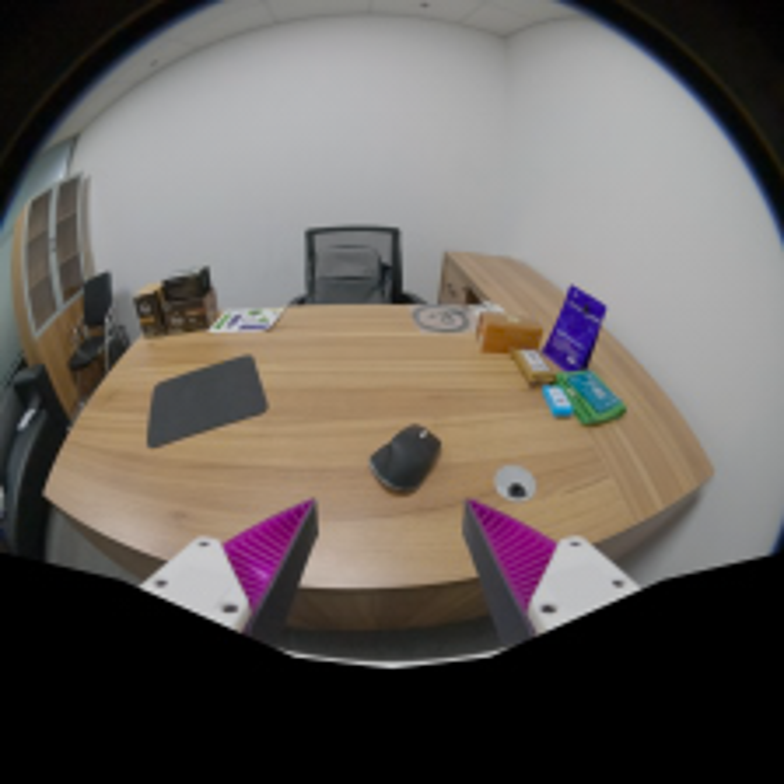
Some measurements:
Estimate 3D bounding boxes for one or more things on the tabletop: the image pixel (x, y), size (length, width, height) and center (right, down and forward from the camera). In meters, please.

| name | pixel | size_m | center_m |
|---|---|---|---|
| black computer mouse | [400, 463] | [0.101, 0.072, 0.047] | [0.024, 0.097, 0.423] |

